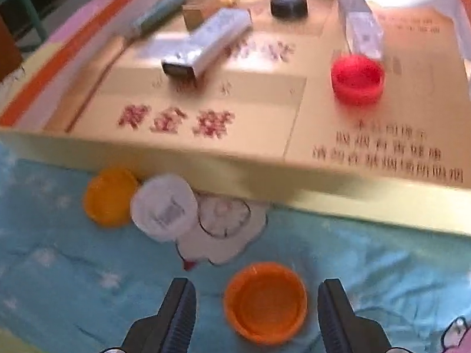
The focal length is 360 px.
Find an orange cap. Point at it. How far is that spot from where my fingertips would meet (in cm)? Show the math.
Where the fingertips would meet: pixel (262, 294), depth ≈ 12.9 cm
Orange cap: pixel (264, 299), depth ≈ 13.7 cm
Forward = object depth − fingertip depth = 13.7 − 12.9 = 0.8 cm
Right of the fingertips ≈ 0.1 cm
Down from the fingertips ≈ 0.4 cm
Distance = √(forward² + right² + down²) = √(0.8² + 0.1² + 0.4²) = 0.9 cm
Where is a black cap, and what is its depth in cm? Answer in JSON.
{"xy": [287, 5], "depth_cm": 25.7}
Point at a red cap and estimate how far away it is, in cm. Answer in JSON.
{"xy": [355, 73], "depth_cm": 19.7}
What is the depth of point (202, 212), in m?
0.168
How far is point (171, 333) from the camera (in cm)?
9.0
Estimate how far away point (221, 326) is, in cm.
13.7
